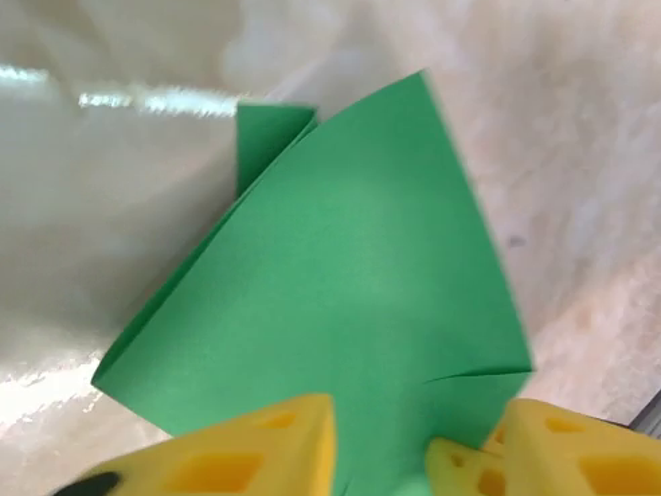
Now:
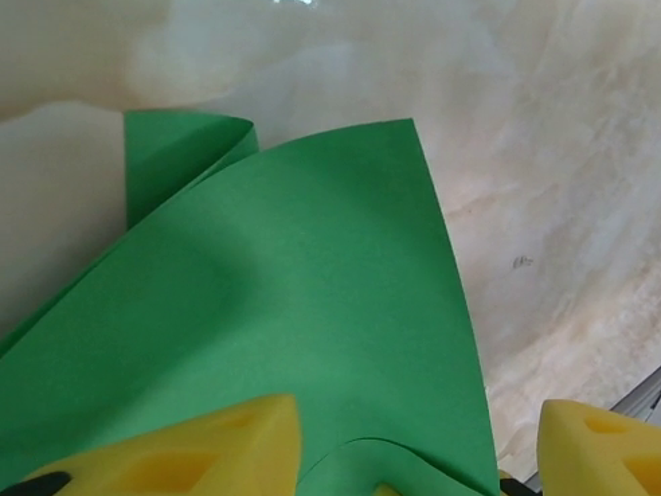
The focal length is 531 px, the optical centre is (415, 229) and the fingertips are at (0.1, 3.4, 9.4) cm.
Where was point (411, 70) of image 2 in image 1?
[406, 64]
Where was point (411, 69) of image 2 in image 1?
[406, 64]
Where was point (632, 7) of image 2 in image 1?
[558, 20]
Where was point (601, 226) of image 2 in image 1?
[578, 214]
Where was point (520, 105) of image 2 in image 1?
[486, 99]
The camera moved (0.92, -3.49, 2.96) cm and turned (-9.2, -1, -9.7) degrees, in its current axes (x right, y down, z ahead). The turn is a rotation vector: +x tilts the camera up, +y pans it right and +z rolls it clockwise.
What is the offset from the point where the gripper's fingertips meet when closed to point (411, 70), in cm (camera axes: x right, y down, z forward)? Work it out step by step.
Match in image 1: (406, 64)
Lens distortion: small
Corrected for the turn = (406, 64) rotated by (9.2, 1, 9.7) degrees = (452, -33)
Parallax in y = -33 - 70 = -103 px
Pixels from centre = -33 - 229 = -262 px
Depth = (focal length * move down - pixels from centre * move ahead) / parallax = (531 * (-3.49) - (-262) * 2.96) / (-103) = (-1853.19 - (-775.52)) / (-103) = -1077.67 / (-103) = 10.5 cm
Right of the camera = (x - centre x) * depth / focal length = (411 - 415) * 10.5 / 531 = -0.1 cm
Down from the camera = (y - centre y) * depth / focal length = (70 - 229) * 10.5 / 531 = -3.1 cm
Offset = (right, down, depth) - fingertips = (-0.1, -3.1, 10.5) - (0.1, 3.4, 9.4) = (-0.2, -6.5, 1.1) cm
Would the fingertips close on that exact spot? no
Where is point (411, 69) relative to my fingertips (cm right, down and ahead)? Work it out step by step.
Match in image 1: (406, 64)
Lens distortion: small
Corrected for the turn = (406, 64) rotated by (9.2, 1, 9.7) degrees = (452, -33)
Parallax in y = -33 - 69 = -102 px
Pixels from centre = -33 - 229 = -262 px
Depth = (focal length * move down - pixels from centre * move ahead) / parallax = (531 * (-3.49) - (-262) * 2.96) / (-102) = (-1853.19 - (-775.52)) / (-102) = -1077.67 / (-102) = 10.6 cm
Right of the camera = (x - centre x) * depth / focal length = (411 - 415) * 10.6 / 531 = -0.1 cm
Down from the camera = (y - centre y) * depth / focal length = (69 - 229) * 10.6 / 531 = -3.2 cm
Offset = (right, down, depth) - fingertips = (-0.1, -3.2, 10.6) - (0.1, 3.4, 9.4) = (-0.2, -6.6, 1.2) cm
Would the fingertips close on that exact spot? no
